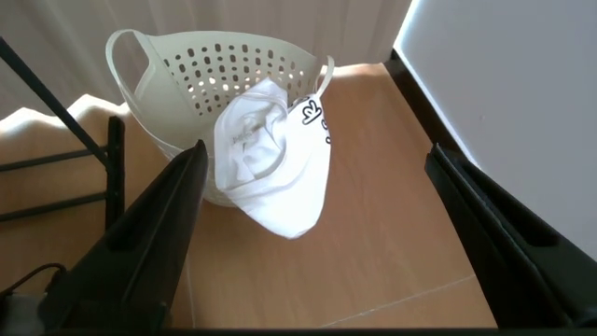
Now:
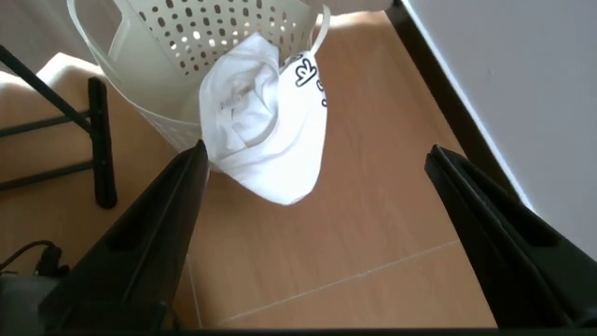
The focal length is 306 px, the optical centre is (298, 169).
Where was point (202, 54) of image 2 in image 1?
[216, 97]
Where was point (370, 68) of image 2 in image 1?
[371, 114]
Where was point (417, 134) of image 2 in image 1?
[416, 175]
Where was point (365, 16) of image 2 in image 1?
[365, 68]
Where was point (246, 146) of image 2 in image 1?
[255, 178]
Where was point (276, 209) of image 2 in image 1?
[280, 243]
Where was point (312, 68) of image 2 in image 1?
[317, 109]
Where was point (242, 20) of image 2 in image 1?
[255, 68]
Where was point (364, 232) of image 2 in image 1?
[366, 270]
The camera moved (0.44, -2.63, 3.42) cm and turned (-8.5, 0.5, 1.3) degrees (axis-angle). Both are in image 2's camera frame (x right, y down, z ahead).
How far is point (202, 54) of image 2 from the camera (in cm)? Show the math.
Same point in image 1: (216, 97)
Lens distortion: small
Corrected for the turn = (216, 97) rotated by (8.5, -0.5, -1.3) degrees = (207, 49)
Parallax in x = 207 − 202 = 5 px, too small to triangulate
Depth by eye ≈ 83.7 cm
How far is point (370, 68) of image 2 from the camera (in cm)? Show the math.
Same point in image 1: (371, 114)
Lens distortion: small
Corrected for the turn = (371, 114) rotated by (8.5, -0.5, -1.3) degrees = (369, 64)
Parallax in y = 64 − 68 = -4 px, too small to triangulate
Depth by eye ≈ 101.4 cm
